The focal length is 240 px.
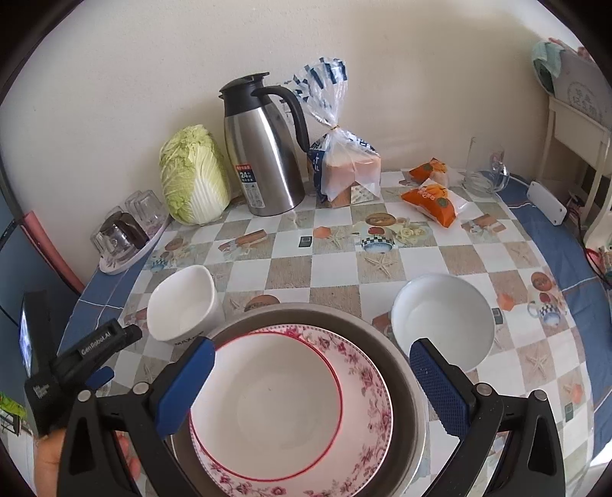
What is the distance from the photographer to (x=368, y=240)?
0.364 m

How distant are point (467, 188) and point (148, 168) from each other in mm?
832

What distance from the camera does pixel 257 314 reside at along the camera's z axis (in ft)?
0.773

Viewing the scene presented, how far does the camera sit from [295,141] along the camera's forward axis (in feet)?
1.410

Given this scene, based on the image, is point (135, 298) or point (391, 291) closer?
point (391, 291)

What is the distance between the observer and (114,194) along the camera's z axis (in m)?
0.569

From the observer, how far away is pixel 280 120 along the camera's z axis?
36.2 centimetres

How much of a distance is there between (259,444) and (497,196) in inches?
24.02

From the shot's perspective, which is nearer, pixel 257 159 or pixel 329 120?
pixel 329 120

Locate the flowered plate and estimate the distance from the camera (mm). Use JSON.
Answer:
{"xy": [367, 413], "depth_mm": 173}

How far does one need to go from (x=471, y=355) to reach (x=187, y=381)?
23.9 centimetres

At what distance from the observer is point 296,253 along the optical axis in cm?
37.4

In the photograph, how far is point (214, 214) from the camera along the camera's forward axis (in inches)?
18.23

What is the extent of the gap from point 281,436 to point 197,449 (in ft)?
0.262

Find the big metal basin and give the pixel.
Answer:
[406,367]

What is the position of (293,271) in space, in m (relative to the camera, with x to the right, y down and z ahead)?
(-0.025, 0.003, 0.351)

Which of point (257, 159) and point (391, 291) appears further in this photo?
point (257, 159)

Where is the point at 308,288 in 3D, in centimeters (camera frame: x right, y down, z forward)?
(-0.2, 2.7, 32.4)

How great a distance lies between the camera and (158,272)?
41.3cm
